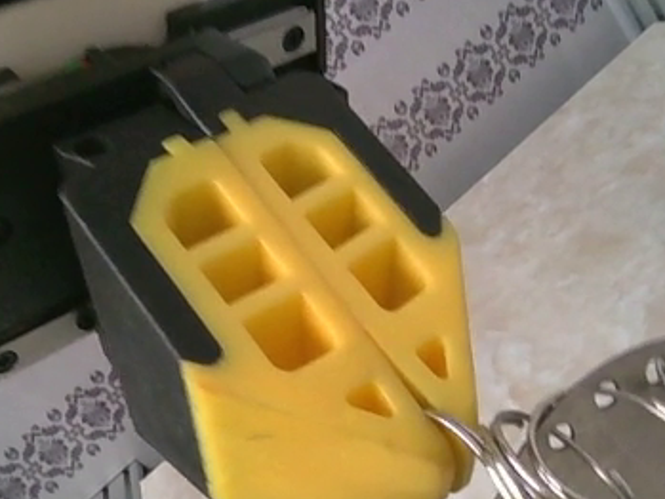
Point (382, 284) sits 12 cm from the camera.
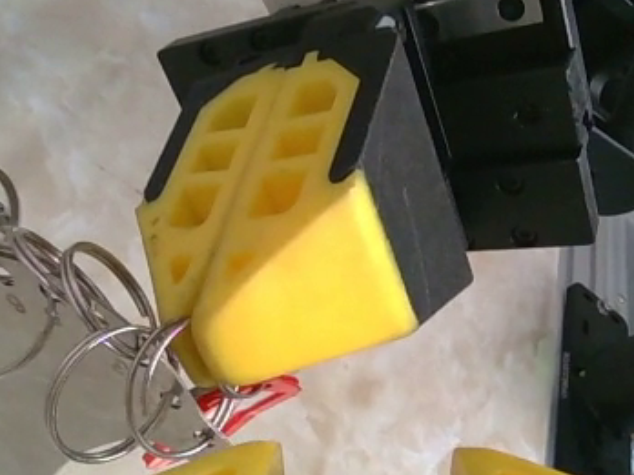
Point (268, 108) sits 14 cm from the camera.
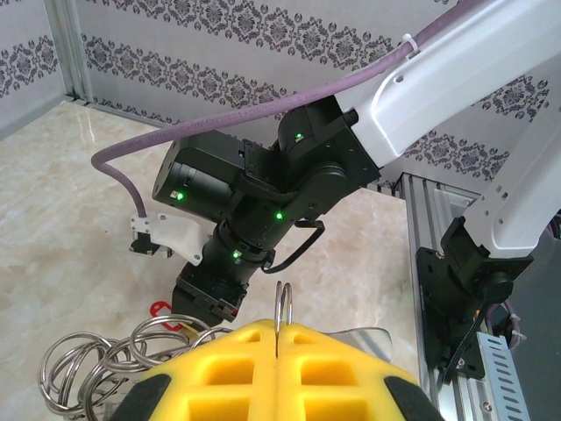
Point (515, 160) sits 33 cm from the camera.
